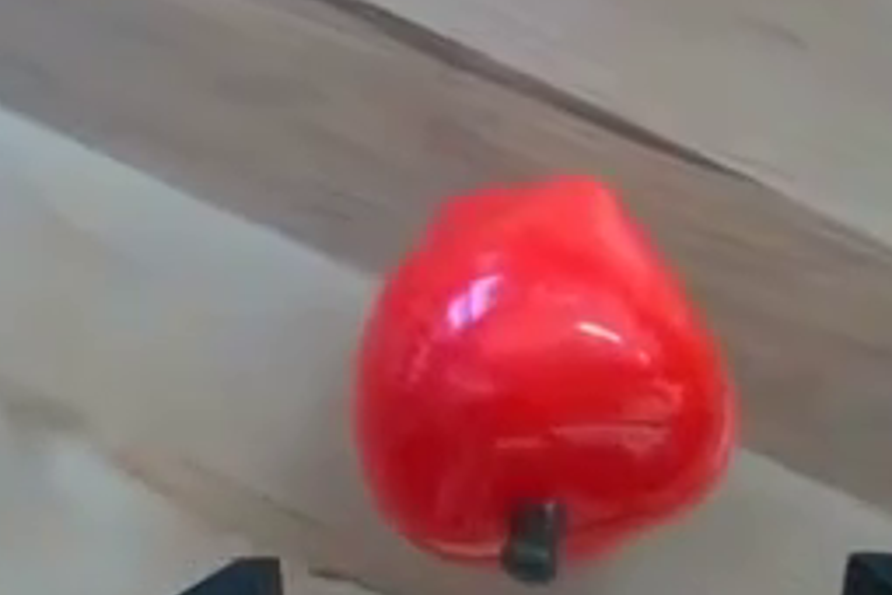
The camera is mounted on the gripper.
Width across the red cherry, please. No need to be exact. Reply in plain English. Answer: It's about 51 mm across.
